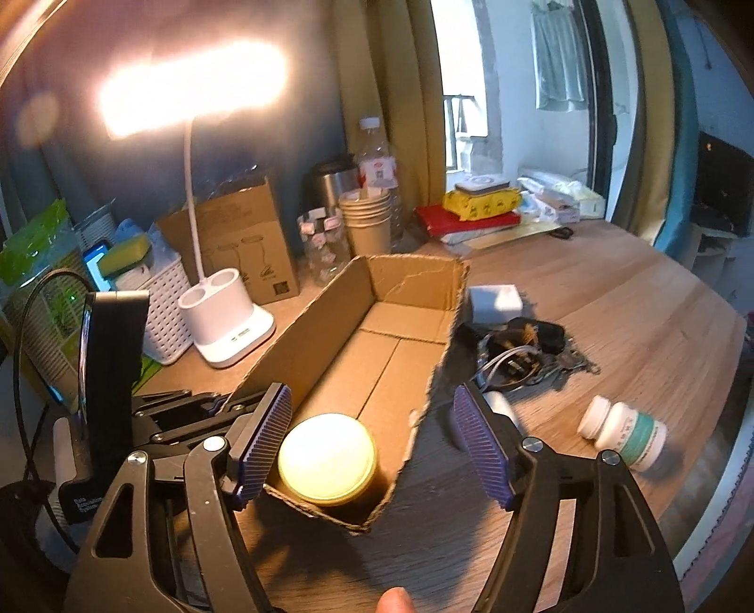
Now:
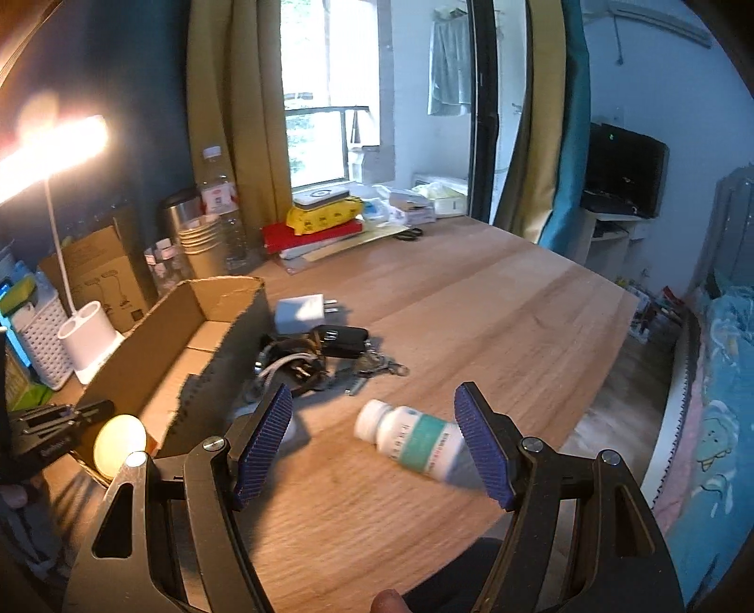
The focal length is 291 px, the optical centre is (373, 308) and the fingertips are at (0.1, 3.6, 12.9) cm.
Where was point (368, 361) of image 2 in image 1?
[568, 358]
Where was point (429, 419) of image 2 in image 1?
[643, 415]
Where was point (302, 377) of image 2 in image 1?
[516, 372]
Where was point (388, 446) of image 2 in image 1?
[613, 439]
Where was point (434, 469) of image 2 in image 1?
[644, 459]
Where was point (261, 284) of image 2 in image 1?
[465, 268]
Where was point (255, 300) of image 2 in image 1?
[463, 285]
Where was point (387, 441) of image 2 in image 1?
[613, 434]
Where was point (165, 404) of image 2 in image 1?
[345, 392]
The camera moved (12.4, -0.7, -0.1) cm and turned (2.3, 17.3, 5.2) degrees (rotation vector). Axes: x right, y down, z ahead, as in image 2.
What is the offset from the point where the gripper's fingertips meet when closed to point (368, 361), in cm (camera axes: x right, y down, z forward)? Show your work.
Same point in image 1: (568, 358)
Lens distortion: too large to triangulate
Estimated depth ~ 28.5 cm
Right of the camera = (x - centre x) * depth / focal length = (368 - 373) * 28.5 / 291 = -0.5 cm
Down from the camera = (y - centre y) * depth / focal length = (361 - 308) * 28.5 / 291 = 5.2 cm
From the fingertips = (right, down, depth) - fingertips = (-0.5, 5.2, 28.5) - (0.1, 3.6, 12.9) = (-0.6, 1.6, 15.6) cm
Between the fingers? no
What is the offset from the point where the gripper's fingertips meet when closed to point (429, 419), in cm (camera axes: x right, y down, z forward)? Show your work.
Same point in image 1: (643, 415)
Lens distortion: too large to triangulate
Estimated depth ~ 18.9 cm
Right of the camera ~ 3.9 cm
Down from the camera ~ 7.8 cm
From the fingertips = (right, down, depth) - fingertips = (3.9, 7.8, 18.9) - (0.1, 3.6, 12.9) = (3.8, 4.2, 6.0) cm
Between the fingers? no
